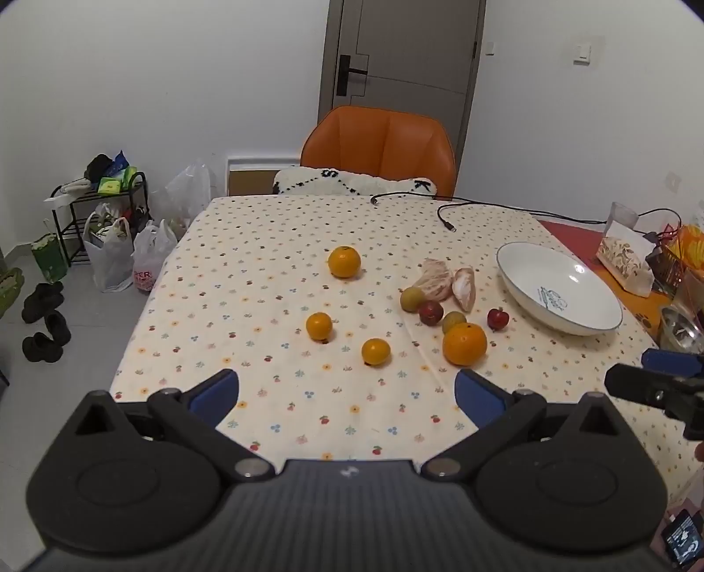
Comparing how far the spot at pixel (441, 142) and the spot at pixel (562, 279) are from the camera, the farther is the spot at pixel (441, 142).
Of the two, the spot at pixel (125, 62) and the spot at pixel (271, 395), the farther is the spot at pixel (125, 62).
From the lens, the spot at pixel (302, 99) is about 150.6 centimeters away.
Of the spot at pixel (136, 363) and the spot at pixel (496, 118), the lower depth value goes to the spot at pixel (136, 363).
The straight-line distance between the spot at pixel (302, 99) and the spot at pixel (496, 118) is 103.1 centimeters.
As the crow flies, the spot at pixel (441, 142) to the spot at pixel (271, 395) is 91.1 centimeters.
